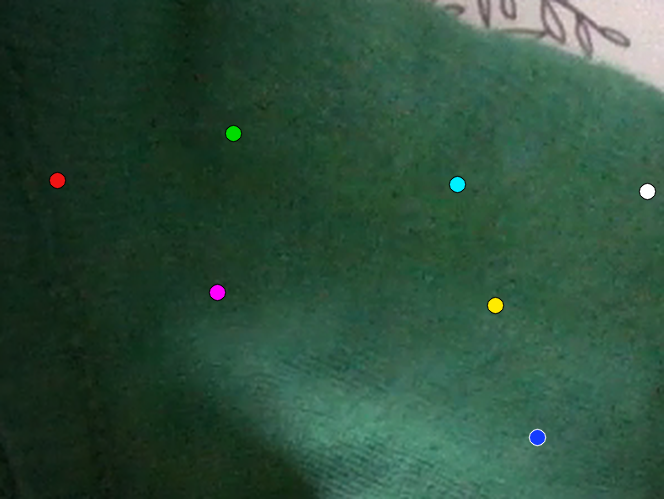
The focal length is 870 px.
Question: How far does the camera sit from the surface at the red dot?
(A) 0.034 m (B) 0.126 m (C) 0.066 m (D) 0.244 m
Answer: (C) 0.066 m

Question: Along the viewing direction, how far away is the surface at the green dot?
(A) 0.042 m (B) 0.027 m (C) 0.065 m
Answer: (C) 0.065 m

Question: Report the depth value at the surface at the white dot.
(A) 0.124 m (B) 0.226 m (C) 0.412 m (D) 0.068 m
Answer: (D) 0.068 m

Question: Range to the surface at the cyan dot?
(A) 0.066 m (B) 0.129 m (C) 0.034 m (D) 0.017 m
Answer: (A) 0.066 m

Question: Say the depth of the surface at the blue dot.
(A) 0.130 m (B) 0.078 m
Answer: (B) 0.078 m

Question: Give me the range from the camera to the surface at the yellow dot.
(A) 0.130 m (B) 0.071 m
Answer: (B) 0.071 m

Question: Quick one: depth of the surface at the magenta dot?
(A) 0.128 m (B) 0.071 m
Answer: (B) 0.071 m

